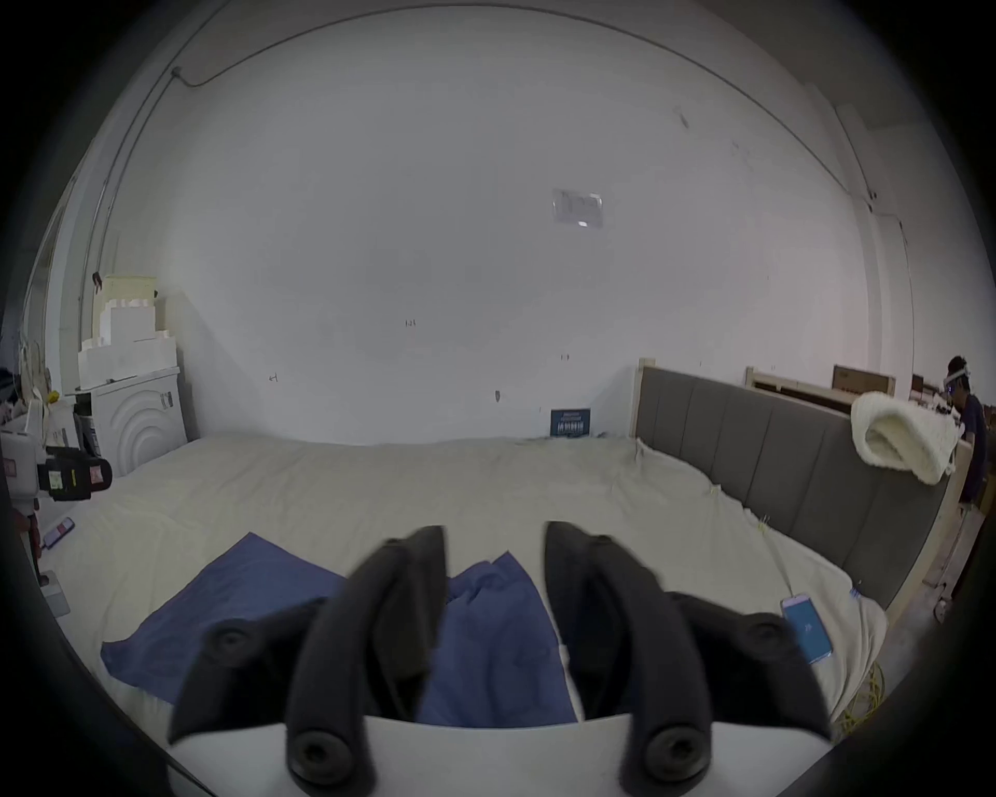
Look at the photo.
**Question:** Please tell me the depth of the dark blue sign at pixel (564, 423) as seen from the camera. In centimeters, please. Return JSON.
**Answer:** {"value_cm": 121.0}

